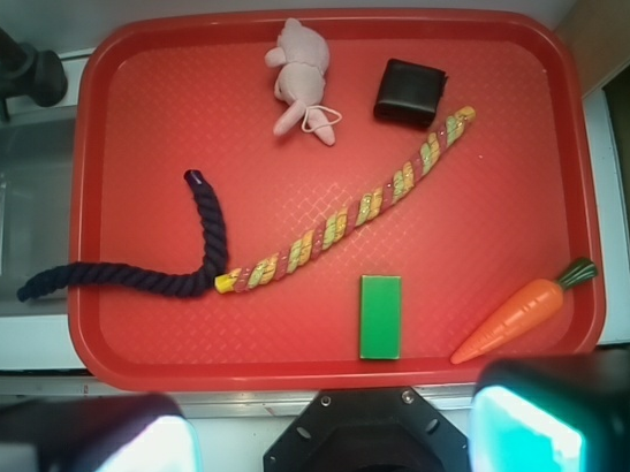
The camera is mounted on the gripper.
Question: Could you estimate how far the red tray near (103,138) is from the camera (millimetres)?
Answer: Looks like 301 mm.

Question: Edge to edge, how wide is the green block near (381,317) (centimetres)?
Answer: Close to 3.0 cm.

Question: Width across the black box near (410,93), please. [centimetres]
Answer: 4.8 cm or so.

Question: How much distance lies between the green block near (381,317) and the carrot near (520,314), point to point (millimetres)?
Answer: Around 99 mm, point to point.

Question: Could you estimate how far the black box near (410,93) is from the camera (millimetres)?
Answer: Close to 287 mm.

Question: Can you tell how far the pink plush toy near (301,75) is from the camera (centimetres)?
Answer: About 29.1 cm.

